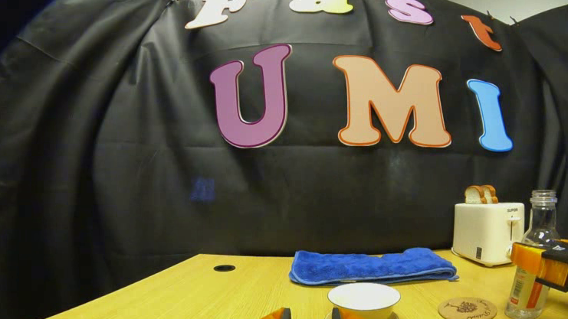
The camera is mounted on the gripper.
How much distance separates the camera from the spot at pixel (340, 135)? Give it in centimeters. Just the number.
61.6

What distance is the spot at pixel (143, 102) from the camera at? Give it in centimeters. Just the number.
68.9

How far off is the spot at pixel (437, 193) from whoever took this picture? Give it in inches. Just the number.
22.5

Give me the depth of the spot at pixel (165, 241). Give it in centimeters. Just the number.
63.5

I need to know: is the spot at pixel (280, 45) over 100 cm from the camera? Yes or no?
no

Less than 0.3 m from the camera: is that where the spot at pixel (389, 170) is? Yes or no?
no

